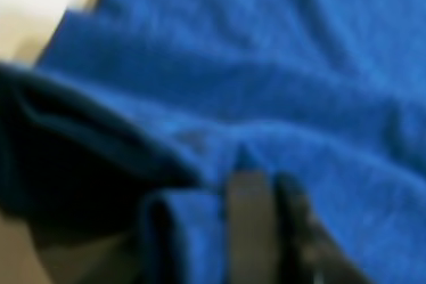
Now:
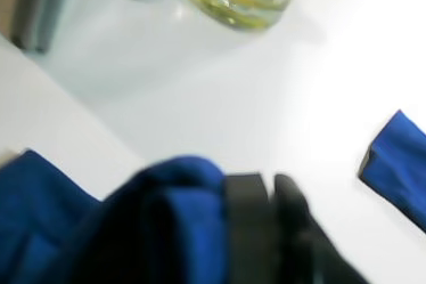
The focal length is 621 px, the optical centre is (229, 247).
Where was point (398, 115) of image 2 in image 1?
out of view
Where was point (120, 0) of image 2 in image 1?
out of view
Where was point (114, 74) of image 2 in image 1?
out of view
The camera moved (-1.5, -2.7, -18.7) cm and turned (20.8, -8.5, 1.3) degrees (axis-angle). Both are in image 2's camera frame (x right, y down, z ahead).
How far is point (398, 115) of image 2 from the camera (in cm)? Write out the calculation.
In image 1: out of view, so can't triangulate
Estimated depth ~ 54.4 cm
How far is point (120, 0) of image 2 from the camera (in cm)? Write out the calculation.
In image 1: out of view, so can't triangulate
Estimated depth ~ 48.3 cm
